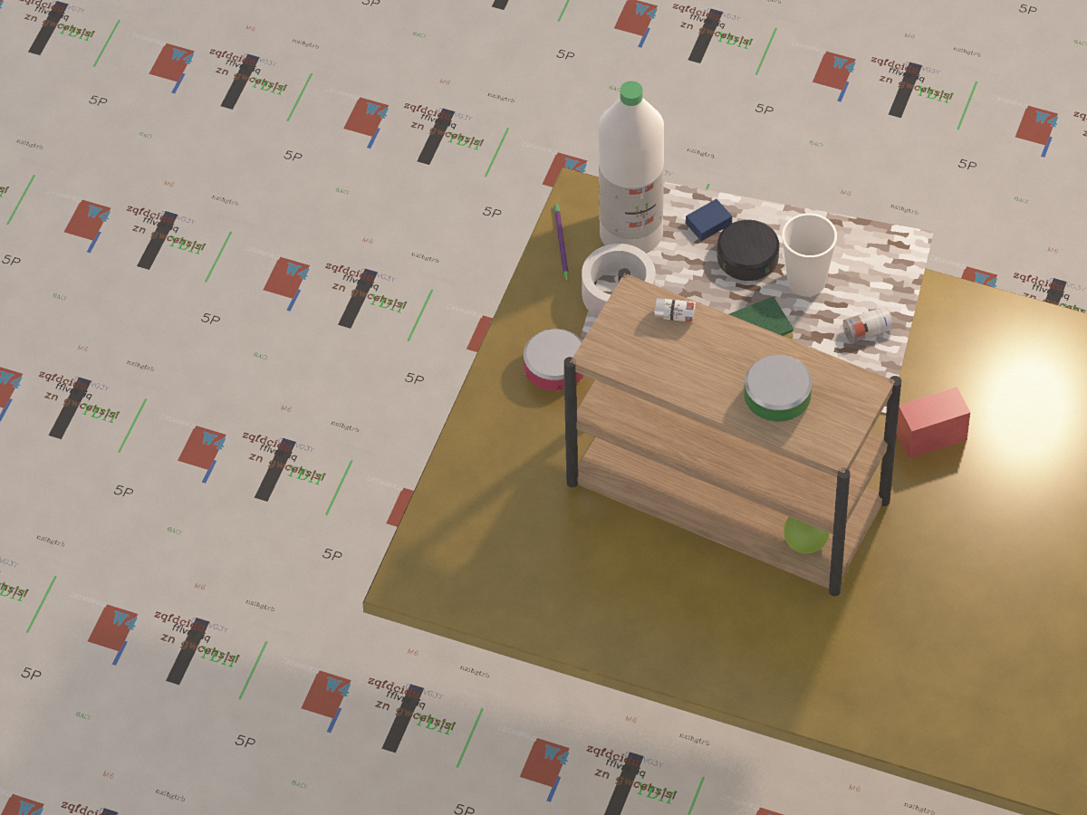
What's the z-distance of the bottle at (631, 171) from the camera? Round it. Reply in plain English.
Looking through the camera, the bottle at (631, 171) is about 5.5 m away.
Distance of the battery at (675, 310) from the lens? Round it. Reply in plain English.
Relative to the camera, the battery at (675, 310) sits at a depth of 5.2 m.
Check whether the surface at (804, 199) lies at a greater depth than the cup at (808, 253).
Yes.
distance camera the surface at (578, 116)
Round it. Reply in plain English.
The surface at (578, 116) sits 7.0 m from the camera.
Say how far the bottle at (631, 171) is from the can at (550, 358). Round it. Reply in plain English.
A string stretched from the bottle at (631, 171) to the can at (550, 358) would measure 0.3 m.
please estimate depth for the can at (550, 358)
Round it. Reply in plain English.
The scene depth at the can at (550, 358) is 5.5 m.
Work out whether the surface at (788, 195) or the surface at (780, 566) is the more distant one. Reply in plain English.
Between the surface at (788, 195) and the surface at (780, 566), the more distant from the lens is the surface at (788, 195).
